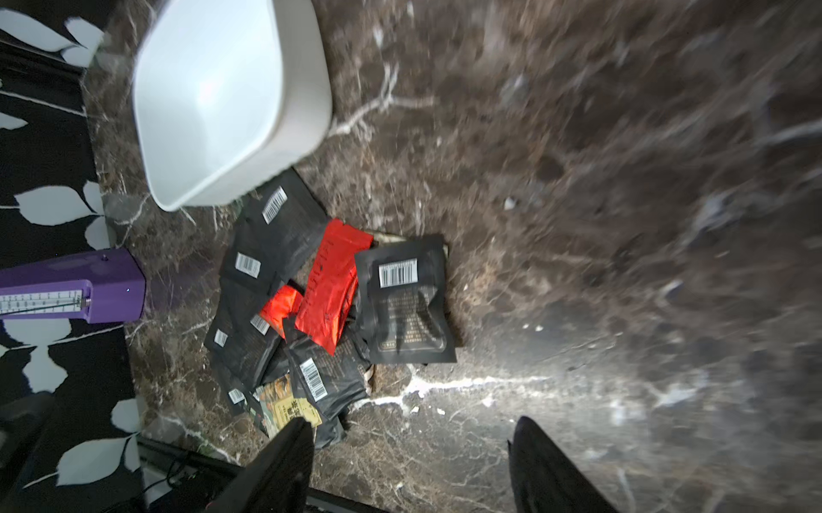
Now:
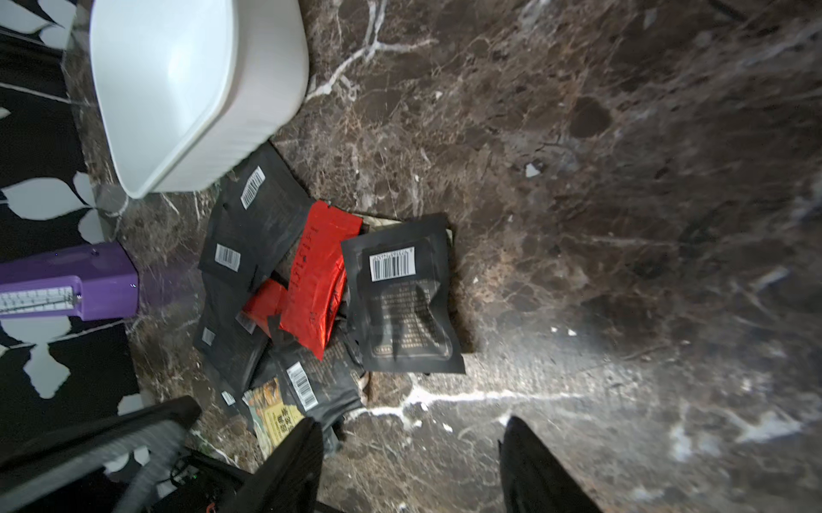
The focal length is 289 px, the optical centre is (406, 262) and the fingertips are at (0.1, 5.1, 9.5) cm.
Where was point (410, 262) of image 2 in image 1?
[413, 272]
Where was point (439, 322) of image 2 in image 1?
[436, 321]
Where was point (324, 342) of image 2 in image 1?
[336, 339]
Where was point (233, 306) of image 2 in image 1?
[251, 308]
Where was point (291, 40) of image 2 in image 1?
[320, 89]
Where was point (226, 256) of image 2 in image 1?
[246, 264]
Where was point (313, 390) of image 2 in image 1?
[323, 383]
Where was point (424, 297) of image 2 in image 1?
[424, 301]
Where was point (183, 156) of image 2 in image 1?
[221, 178]
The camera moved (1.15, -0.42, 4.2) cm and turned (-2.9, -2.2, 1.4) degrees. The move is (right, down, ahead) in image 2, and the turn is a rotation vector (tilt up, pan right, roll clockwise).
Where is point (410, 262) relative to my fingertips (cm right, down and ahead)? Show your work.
Same point in image 1: (413, 272)
Lens distortion: small
Without the rotation = (413, 272) rotated by (2.9, 2.2, -1.4) degrees = (424, 257)
Shift in x = 424 - 410 = 14 px
Pixels from centre = 424 - 406 = 18 px
Depth = (focal length * move right - pixels from centre * move ahead) / shift = (289 * 1.15 - 18 * 4.2) / 14 = (332.35 - 75.6) / 14 = 256.75 / 14 = 18.3 cm
Right of the camera = (x - centre x) * depth / focal length = (410 - 406) * 18.3 / 289 = 0.3 cm
Down from the camera = (y - centre y) * depth / focal length = (262 - 262) * 18.3 / 289 = 0.0 cm
Offset = (right, down, depth) - fingertips = (0.3, 0.0, 18.3) - (0.1, 5.1, 9.5) = (0.2, -5.1, 8.8) cm
If I closed now, would that point be between the fingertips? no
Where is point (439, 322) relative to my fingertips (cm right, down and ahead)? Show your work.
Same point in image 1: (436, 321)
Lens distortion: small
Without the rotation = (436, 321) rotated by (2.9, 2.2, -1.4) degrees = (448, 305)
Shift in y = 305 - 322 = -17 px
Pixels from centre = 305 - 262 = 43 px
Depth = (focal length * move down - pixels from centre * move ahead) / shift = (289 * (-0.42) - 43 * 4.2) / (-17) = (-121.38 - 180.6) / (-17) = -301.98 / (-17) = 17.8 cm
Right of the camera: about 2.1 cm
Down from the camera: about 3.5 cm
Offset = (right, down, depth) - fingertips = (2.1, 3.5, 17.8) - (0.1, 5.1, 9.5) = (2.0, -1.6, 8.3) cm
If I closed now, would that point be between the fingertips? no
